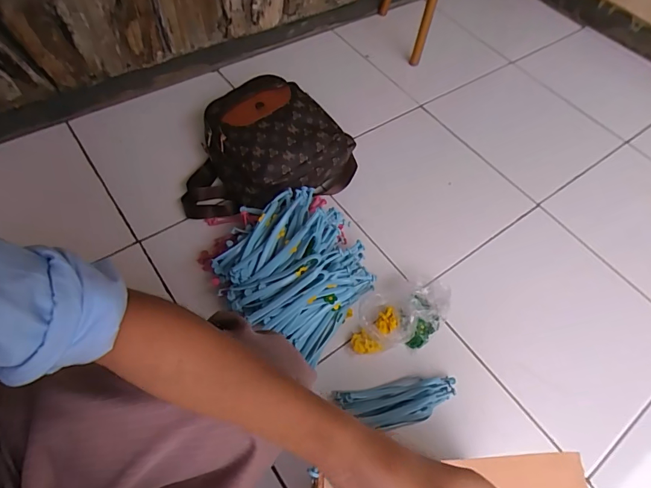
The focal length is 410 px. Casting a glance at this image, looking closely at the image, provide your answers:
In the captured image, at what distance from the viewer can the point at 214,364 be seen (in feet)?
0.903

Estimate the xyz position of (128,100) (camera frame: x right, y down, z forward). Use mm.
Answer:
(-452, -329, 915)

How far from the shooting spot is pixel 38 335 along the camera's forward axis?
0.795 feet

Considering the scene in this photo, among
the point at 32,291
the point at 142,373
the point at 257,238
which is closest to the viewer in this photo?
the point at 32,291

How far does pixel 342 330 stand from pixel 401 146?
506mm

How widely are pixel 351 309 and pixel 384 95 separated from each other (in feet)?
1.961

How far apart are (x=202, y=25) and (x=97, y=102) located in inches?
12.35

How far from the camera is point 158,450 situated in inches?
12.23

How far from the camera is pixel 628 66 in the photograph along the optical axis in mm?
1225

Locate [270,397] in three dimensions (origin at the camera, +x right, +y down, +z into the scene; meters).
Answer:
(-0.036, 0.099, 0.260)

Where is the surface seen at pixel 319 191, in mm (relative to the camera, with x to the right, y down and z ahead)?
(-13, -114, 875)

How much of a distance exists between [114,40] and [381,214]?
2.243ft

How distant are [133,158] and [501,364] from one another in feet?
2.992

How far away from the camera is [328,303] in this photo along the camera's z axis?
685 millimetres

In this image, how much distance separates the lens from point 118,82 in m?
0.901

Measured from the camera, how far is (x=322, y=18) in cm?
112.1

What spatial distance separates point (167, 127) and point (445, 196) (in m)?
0.674

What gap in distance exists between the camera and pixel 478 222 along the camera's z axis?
35.61 inches

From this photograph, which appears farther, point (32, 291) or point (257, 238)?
point (257, 238)

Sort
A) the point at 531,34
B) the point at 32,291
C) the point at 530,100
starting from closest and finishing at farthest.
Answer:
the point at 32,291 < the point at 530,100 < the point at 531,34

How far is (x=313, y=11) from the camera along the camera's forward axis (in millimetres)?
1099

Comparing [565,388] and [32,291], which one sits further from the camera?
[565,388]

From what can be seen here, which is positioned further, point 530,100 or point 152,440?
point 530,100
